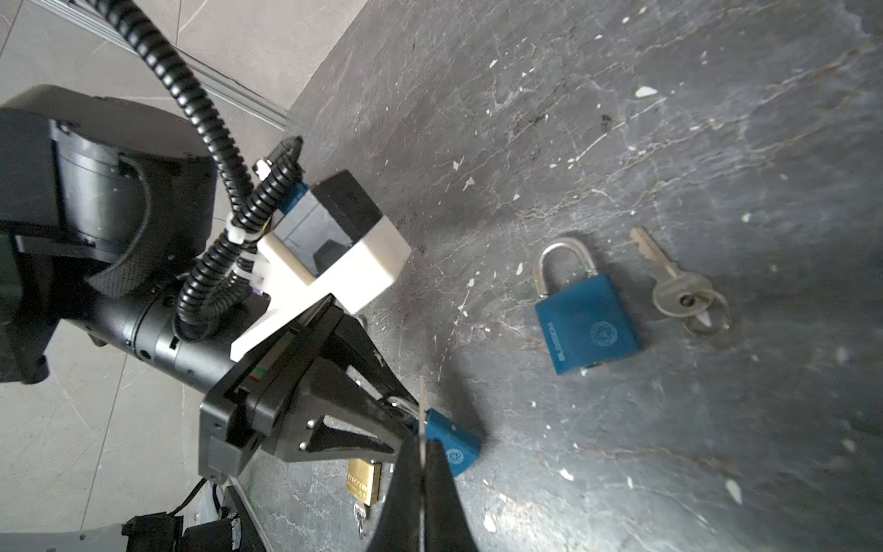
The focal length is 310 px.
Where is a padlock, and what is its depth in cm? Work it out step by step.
Position in the image: (584, 317)
Endpoints: (557, 238), (599, 362)
Apparent size = sqrt((599 - 557)^2 + (362 - 238)^2) = 131 px
Physical size: about 6.1 cm
Distance = focal length * physical size / apparent size = 310 * 6.1 / 131 = 14.4 cm
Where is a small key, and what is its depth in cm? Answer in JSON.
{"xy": [682, 290], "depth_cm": 12.7}
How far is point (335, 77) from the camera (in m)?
0.523
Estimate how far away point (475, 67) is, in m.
0.254
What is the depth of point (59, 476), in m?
0.538
